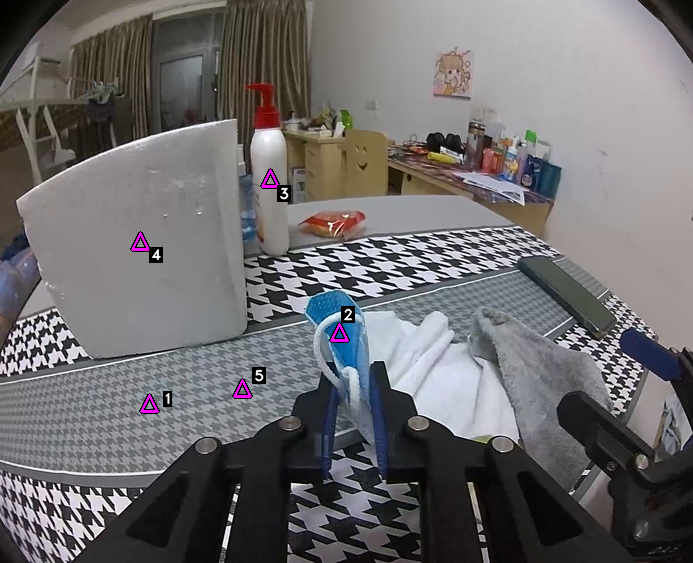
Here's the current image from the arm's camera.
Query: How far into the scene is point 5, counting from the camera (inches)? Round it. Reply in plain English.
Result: The camera is separated from point 5 by 7 inches.
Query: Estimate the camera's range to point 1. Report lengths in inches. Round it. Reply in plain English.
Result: The camera sees point 1 at a depth of 6 inches.
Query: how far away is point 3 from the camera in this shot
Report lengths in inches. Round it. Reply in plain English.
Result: Point 3 is at a depth of 10 inches.
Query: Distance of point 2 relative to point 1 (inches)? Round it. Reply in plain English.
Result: From point 1 to point 2 it is 6 inches.
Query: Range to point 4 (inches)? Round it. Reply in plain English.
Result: Along the camera's viewing axis, point 4 is 5 inches out.
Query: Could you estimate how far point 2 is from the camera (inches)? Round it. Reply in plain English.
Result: The camera's distance to point 2 comes out to 4 inches.
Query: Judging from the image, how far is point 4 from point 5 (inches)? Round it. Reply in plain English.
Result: Taking depth into account, point 4 and point 5 are 5 inches apart.
